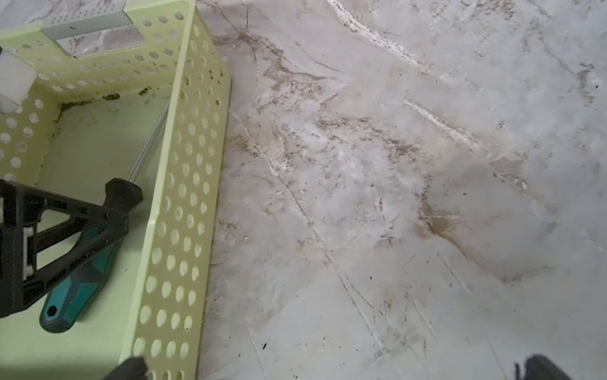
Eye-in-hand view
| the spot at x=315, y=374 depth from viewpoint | 9.9 in |
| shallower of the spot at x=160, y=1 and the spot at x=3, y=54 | the spot at x=3, y=54 |
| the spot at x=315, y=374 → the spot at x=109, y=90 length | 12.2 in |
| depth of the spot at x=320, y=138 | 12.2 in |
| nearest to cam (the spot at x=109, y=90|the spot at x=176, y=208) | the spot at x=176, y=208 |
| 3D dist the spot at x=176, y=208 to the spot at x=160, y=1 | 6.3 in |
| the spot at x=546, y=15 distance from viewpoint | 11.3 in |
